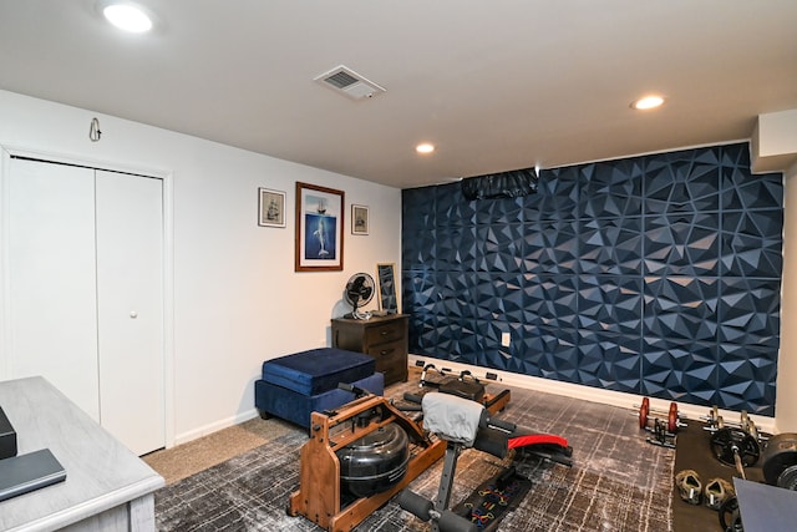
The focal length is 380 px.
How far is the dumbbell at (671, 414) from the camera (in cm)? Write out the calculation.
Endpoints: (638, 416), (679, 415)
True size ≈ 33.2 cm
Size in pixels = sqrt((679 - 638)^2 + (416 - 415)^2) = 41 px
Distance from the camera = focal length * true size / size in pixels = 380 * 33.2 / 41 = 307.7 cm
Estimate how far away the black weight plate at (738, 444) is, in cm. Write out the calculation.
Endpoints: (710, 447), (759, 447)
True size ≈ 33.3 cm
Size in pixels = 759 - 710 = 49 px
Distance from the camera = focal length * true size / size in pixels = 380 * 33.3 / 49 = 258.2 cm
